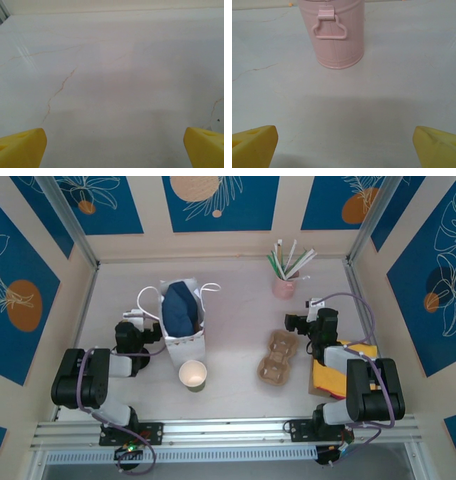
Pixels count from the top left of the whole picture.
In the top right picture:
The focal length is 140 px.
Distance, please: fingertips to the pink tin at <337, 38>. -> 128 mm
